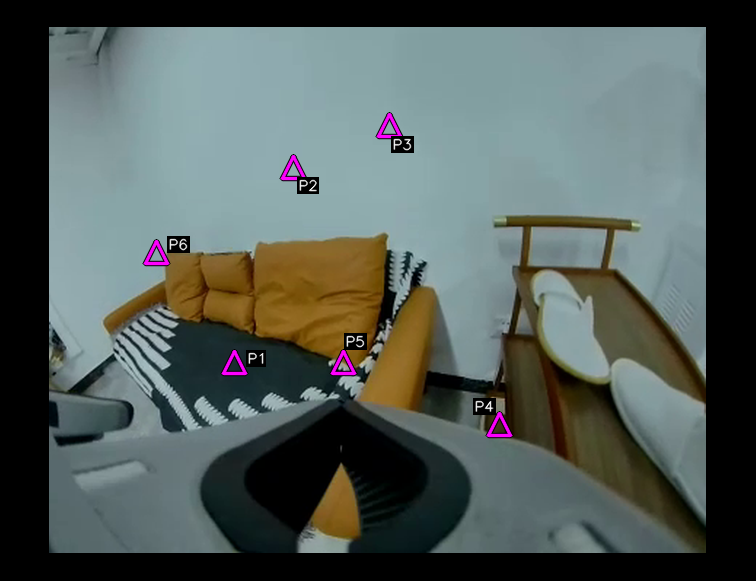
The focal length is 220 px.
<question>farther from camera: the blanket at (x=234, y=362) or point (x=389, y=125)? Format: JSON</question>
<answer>{"value": "blanket at (x=234, y=362)"}</answer>
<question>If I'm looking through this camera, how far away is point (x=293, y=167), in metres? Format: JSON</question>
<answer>{"value_m": 0.667}</answer>
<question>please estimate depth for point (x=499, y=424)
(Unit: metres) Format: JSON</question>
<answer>{"value_m": 0.741}</answer>
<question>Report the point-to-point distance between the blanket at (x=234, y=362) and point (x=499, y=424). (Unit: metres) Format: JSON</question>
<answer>{"value_m": 1.015}</answer>
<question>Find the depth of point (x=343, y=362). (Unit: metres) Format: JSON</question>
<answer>{"value_m": 0.622}</answer>
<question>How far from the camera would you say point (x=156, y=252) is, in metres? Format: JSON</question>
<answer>{"value_m": 1.237}</answer>
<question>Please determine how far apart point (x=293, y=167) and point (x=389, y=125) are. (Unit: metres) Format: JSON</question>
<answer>{"value_m": 0.352}</answer>
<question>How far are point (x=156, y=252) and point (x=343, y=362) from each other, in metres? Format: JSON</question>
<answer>{"value_m": 1.848}</answer>
